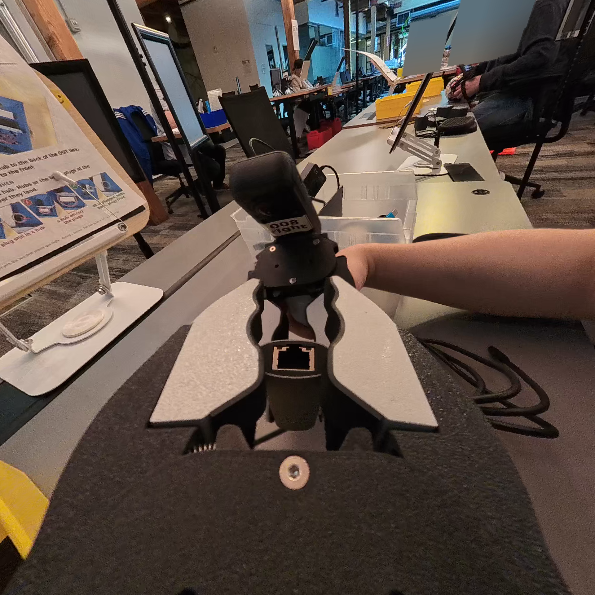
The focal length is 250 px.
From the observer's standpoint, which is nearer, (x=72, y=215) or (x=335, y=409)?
(x=335, y=409)

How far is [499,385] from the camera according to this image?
0.246m

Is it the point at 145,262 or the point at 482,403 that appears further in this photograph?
the point at 145,262

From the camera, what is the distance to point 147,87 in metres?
1.550

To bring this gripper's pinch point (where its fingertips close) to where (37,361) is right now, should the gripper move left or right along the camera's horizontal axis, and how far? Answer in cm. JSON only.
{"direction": "left", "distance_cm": 38.6}

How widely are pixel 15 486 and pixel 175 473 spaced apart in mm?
266

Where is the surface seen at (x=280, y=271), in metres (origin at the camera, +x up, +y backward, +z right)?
(0.022, -0.213, -0.014)

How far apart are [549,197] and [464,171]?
1.823 m

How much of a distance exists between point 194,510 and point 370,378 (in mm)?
51

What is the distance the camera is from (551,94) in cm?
140.0

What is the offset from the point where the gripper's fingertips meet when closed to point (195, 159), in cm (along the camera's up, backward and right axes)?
(49.7, -76.7, -37.2)

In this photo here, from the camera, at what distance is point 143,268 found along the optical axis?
562 mm

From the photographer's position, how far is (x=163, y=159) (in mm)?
2994

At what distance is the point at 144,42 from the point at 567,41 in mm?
1957

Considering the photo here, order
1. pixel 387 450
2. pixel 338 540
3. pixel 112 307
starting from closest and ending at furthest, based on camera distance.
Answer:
pixel 338 540 → pixel 387 450 → pixel 112 307

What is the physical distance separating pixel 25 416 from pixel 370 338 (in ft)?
1.443

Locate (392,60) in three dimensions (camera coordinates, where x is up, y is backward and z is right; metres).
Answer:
(4.741, -4.996, 1.895)

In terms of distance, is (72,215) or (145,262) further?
(145,262)

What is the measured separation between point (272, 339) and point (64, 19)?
5.810 meters

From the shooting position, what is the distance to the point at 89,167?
1.169 ft

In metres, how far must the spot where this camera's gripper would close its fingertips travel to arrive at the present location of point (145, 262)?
0.569

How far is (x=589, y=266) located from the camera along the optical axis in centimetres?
23.3

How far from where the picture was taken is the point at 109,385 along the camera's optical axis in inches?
12.73

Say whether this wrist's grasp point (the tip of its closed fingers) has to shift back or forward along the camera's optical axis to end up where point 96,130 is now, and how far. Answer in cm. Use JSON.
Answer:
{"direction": "forward", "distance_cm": 59.7}

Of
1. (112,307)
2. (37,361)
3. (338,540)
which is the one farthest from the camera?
(112,307)

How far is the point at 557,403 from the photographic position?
22.5 centimetres

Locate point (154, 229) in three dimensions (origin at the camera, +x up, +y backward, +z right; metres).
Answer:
(0.772, -2.822, -1.613)
